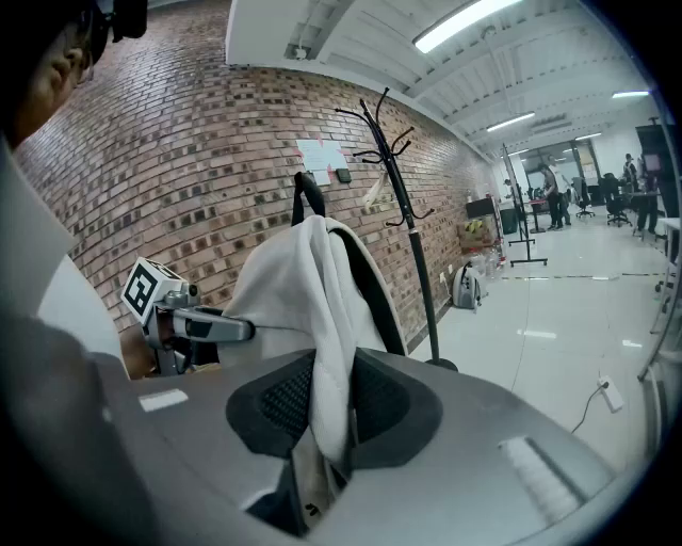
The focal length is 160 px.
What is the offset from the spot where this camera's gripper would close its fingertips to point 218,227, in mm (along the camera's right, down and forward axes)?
(-524, -241, 479)

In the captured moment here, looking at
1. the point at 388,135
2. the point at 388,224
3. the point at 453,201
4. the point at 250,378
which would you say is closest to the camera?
the point at 250,378

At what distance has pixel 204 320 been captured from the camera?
0.154m

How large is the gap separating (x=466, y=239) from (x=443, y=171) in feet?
2.976

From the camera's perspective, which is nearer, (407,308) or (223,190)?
(223,190)

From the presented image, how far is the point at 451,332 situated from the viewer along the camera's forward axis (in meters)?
1.243

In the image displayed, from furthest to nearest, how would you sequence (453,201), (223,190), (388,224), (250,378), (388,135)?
(453,201) → (388,135) → (388,224) → (223,190) → (250,378)

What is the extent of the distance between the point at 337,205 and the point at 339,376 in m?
0.905

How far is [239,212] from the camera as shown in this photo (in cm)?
62.8

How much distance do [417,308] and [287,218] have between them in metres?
1.179

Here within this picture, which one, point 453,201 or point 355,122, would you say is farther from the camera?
point 453,201

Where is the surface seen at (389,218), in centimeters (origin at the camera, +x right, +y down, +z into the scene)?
(34.0, -37.8, 109.4)

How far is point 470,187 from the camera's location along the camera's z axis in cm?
220.6

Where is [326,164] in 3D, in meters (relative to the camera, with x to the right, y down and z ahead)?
(-0.090, -0.625, 0.845)

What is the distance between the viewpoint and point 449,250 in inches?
62.16

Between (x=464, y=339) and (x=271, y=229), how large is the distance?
160.0 cm

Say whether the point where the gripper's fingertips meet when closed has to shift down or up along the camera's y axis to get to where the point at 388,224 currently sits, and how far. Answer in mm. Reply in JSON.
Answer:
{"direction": "up", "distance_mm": 305}

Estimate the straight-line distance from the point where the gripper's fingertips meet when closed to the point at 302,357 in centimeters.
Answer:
2.3

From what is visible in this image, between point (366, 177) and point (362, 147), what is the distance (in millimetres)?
253

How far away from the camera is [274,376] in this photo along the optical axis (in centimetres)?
6.7

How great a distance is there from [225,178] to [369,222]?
2.722ft

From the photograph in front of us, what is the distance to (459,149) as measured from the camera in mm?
2155

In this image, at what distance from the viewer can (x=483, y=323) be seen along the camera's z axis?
3.720 feet

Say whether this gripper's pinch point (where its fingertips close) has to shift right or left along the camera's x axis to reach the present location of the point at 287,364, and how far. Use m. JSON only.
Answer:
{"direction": "left", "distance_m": 0.024}

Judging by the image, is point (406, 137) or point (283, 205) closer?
point (283, 205)

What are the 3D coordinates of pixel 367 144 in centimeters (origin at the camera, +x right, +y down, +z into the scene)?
(18.7, -93.7, 100.6)

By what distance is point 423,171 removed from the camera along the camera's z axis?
4.522 ft
